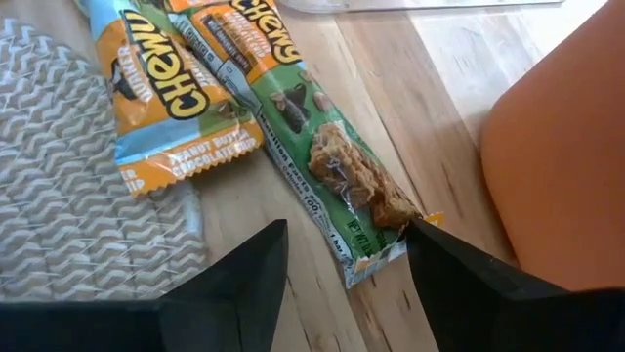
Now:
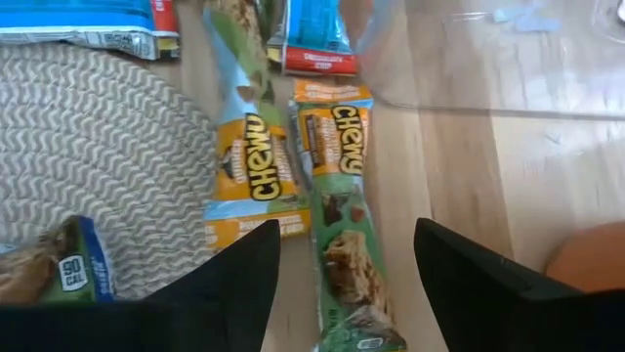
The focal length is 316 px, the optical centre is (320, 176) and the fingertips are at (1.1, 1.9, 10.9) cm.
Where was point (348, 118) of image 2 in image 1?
[254, 8]
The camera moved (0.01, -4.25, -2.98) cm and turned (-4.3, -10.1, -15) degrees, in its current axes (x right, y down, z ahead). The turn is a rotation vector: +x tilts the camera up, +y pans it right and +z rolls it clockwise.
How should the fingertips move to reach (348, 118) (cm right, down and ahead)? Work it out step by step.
Match in image 1: (254, 8)
Lens distortion: small
With the camera's turn undone = (254, 8) rotated by (4.3, 10.1, 15) degrees = (359, -26)
Shift in y = -26 − 118 = -144 px
Pixels from centre = -26 − 176 = -202 px
Depth = (focal length × move down − pixels from centre × move ahead) / shift = (316 × (-4.25) − (-202) × (-2.98)) / (-144) = (-1343 − 601.96) / (-144) = -1944.96 / (-144) = 13.5 cm
Right of the camera = (x − centre x) × depth / focal length = (348 − 320) × 13.5 / 316 = 1.2 cm
Down from the camera = (y − centre y) × depth / focal length = (118 − 176) × 13.5 / 316 = -2.5 cm
From the fingertips = (right, down, depth) − fingertips = (1.2, -2.5, 13.5) − (1.1, 1.9, 10.9) = (0.1, -4.4, 2.6) cm
Would the fingertips close on that exact spot? no
